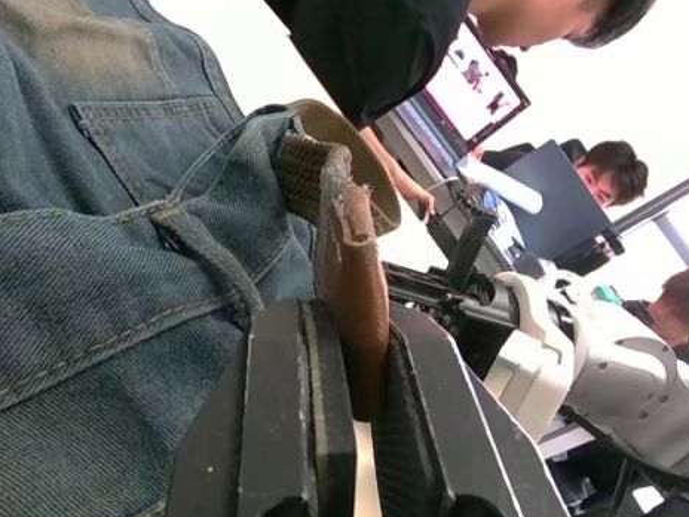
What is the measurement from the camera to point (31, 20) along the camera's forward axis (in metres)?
0.229

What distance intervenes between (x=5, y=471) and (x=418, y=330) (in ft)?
0.322

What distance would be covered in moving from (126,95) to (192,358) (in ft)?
0.473

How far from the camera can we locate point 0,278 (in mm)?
136

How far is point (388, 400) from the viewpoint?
76 millimetres

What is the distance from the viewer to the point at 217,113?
0.339 m

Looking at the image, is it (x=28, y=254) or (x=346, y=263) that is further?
(x=28, y=254)

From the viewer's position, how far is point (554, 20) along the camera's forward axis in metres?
0.926

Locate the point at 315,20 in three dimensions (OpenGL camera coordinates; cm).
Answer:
(-4.0, 31.9, -80.6)

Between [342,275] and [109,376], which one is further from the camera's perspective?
[109,376]

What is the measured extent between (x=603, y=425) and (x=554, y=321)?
89 mm

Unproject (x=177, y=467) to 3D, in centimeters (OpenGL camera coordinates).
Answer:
(-1.8, -2.3, -6.1)

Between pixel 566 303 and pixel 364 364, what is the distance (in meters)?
0.242

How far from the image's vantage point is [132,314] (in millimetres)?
156

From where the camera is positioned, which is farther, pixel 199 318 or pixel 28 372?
pixel 199 318

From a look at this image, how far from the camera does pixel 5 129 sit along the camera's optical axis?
174mm

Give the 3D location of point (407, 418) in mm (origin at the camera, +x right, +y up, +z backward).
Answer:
(7, -18, -67)

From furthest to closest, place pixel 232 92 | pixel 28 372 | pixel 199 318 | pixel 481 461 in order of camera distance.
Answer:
1. pixel 232 92
2. pixel 199 318
3. pixel 28 372
4. pixel 481 461

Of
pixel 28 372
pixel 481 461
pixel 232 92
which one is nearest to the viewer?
pixel 481 461

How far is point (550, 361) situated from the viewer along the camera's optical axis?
24.1cm

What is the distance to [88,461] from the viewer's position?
130 mm

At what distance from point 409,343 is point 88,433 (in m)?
0.096

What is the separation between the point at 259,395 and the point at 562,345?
0.210 meters
